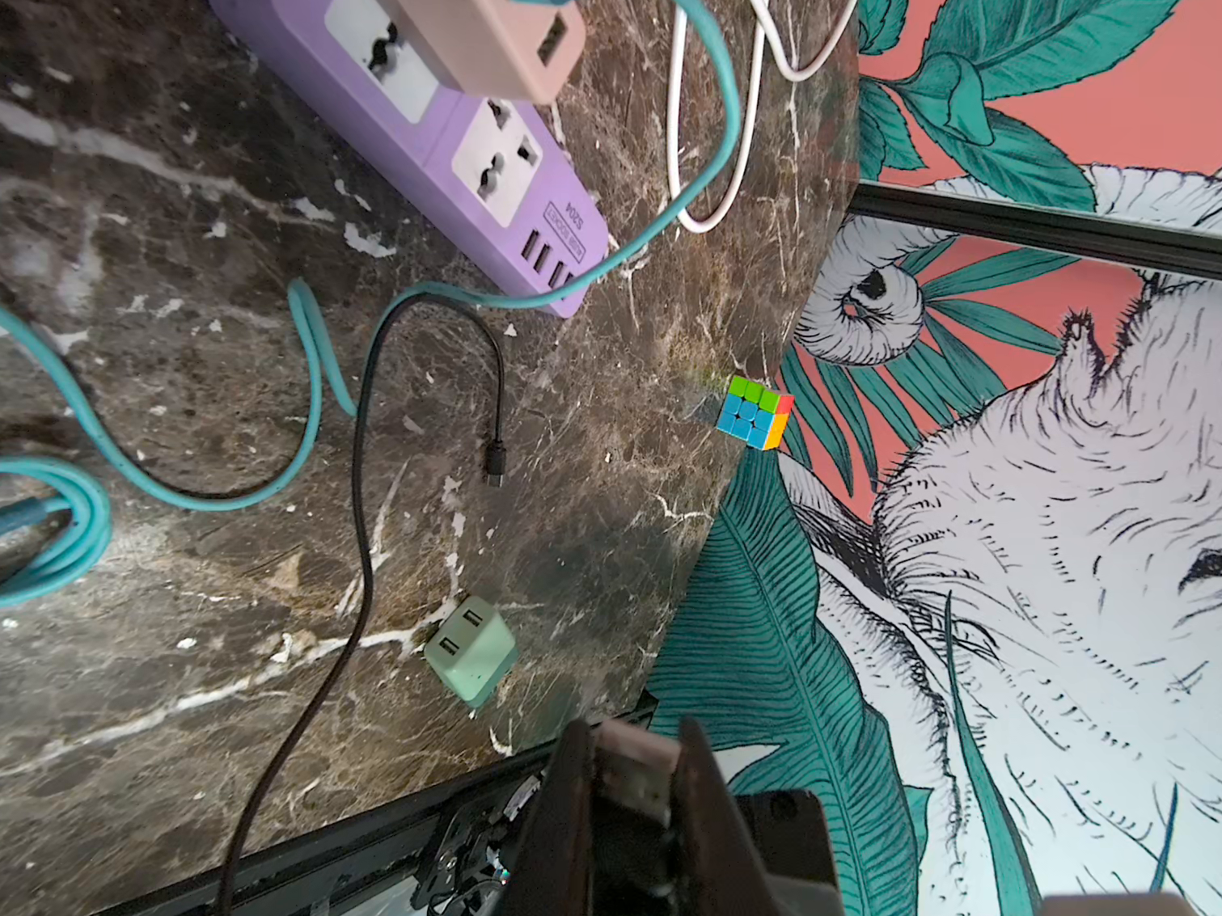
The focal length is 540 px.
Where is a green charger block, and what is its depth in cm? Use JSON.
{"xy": [471, 650], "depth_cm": 29.4}
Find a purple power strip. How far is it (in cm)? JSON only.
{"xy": [407, 121], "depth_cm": 16.4}
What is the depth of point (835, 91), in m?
0.55
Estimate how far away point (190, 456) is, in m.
0.17
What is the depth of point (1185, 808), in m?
0.51
